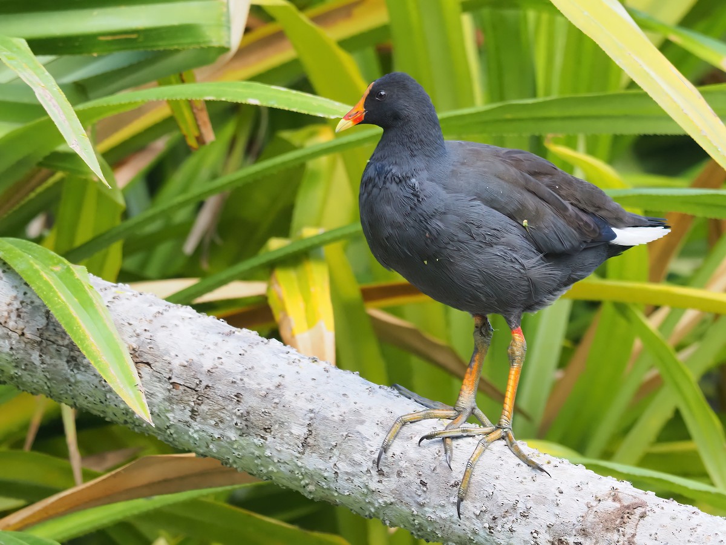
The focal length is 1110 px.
1. Looking at this photo, what's the depth of the green leaf at column 215, row 189? Tell me briefly.
About 0.921 metres from the camera.
